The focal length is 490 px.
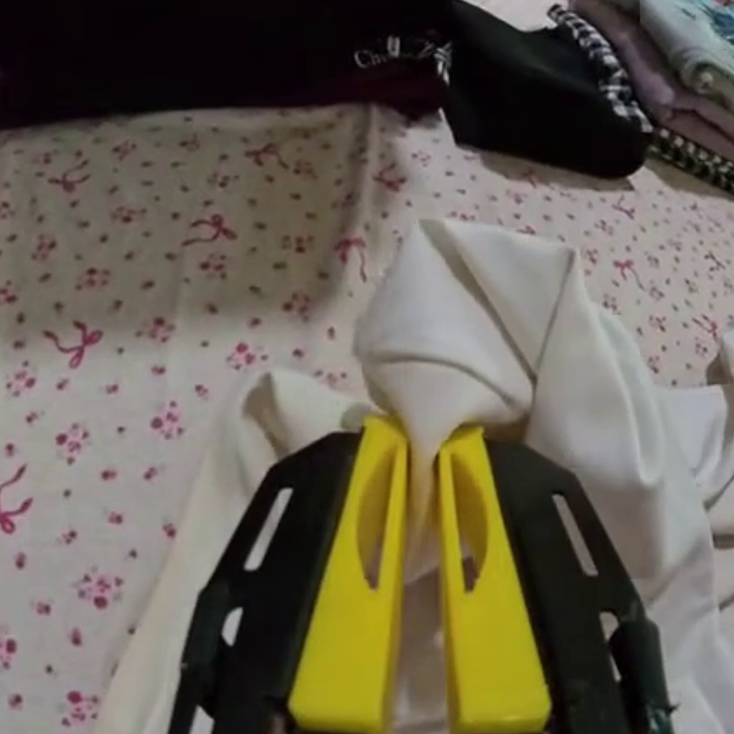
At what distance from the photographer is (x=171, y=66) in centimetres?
31.7

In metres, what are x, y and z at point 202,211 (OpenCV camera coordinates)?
(-0.106, -0.101, 0.303)

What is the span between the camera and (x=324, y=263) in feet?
0.984

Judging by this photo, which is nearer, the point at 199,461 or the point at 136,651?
the point at 136,651

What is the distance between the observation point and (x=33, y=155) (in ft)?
0.997

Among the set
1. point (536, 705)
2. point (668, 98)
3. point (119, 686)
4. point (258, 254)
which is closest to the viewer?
point (536, 705)

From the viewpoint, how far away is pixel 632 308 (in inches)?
13.53

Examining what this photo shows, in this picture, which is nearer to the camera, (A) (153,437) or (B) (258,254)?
(A) (153,437)

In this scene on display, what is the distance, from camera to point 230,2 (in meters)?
0.292

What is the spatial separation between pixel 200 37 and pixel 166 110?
6.3cm

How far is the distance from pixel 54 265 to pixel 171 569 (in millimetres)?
194

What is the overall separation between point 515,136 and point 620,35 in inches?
11.15

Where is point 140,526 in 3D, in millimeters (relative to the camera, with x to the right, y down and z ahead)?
(-105, 69, 204)

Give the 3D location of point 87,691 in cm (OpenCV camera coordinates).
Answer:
(-12.5, 13.3, 16.2)

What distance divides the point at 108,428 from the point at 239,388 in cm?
6.9

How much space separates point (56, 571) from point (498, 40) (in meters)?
0.504

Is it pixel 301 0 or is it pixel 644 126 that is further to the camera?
pixel 644 126

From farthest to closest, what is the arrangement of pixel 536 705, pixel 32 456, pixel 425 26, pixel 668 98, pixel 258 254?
pixel 668 98 > pixel 425 26 > pixel 258 254 > pixel 32 456 > pixel 536 705

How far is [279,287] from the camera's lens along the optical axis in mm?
284

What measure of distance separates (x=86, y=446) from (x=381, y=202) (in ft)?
0.797

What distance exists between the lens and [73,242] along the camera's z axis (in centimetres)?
27.3

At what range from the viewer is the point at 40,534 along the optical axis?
192 millimetres

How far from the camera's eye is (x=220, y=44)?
1.034ft
